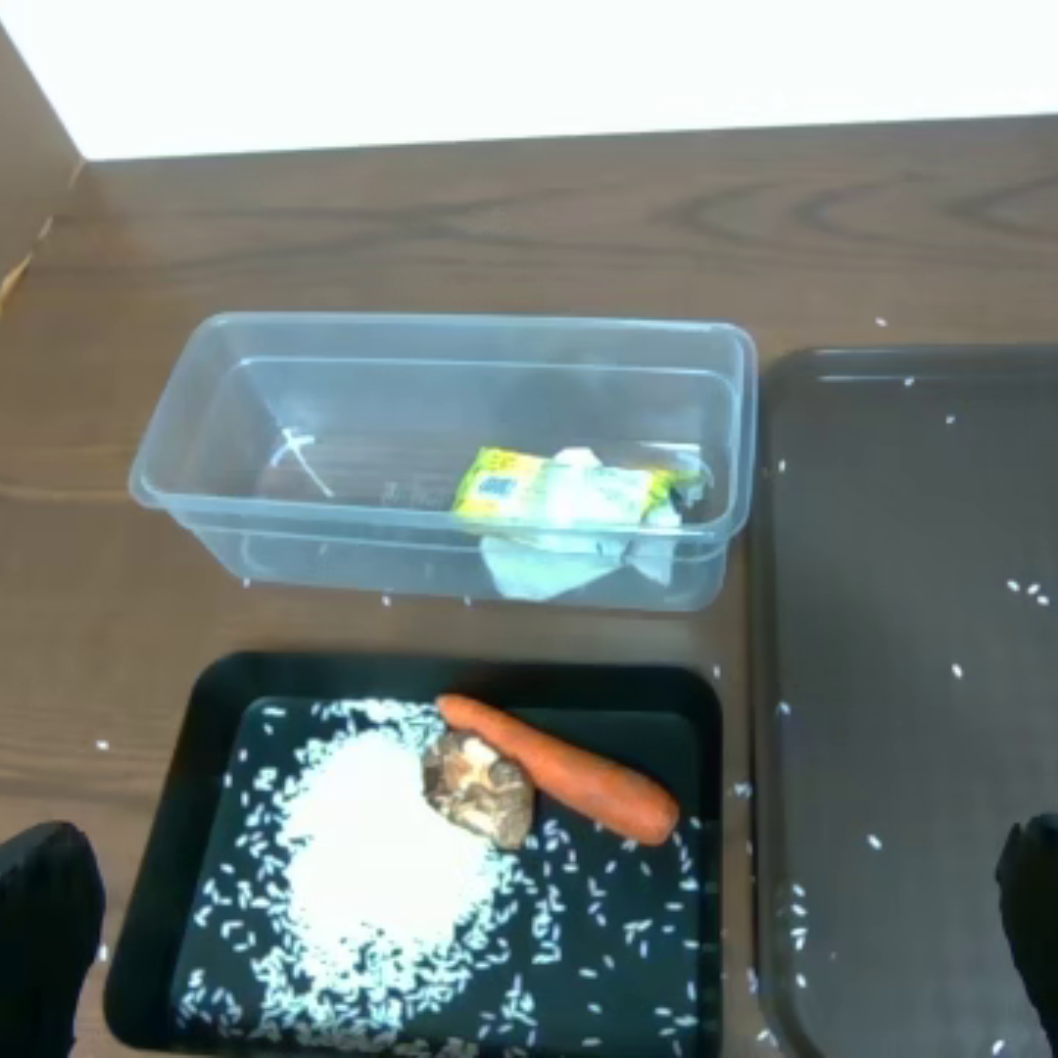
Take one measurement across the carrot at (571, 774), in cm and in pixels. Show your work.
Real size ≈ 13.0 cm
Opposite edges: (442, 710), (674, 826)
Size in pixels = √((674 − 442)² + (826 − 710)²) = 259 px
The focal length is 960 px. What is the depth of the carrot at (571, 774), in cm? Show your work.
Distance = focal length × real size / size in pixels = 960 × 13.0 / 259 = 48.2 cm
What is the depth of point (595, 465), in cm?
53.9
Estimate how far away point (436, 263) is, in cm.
70.0
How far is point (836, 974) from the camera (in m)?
0.42
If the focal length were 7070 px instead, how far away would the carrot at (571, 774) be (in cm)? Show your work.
Distance = focal length × real size / size in pixels = 7070 × 13.0 / 259 = 354.9 cm
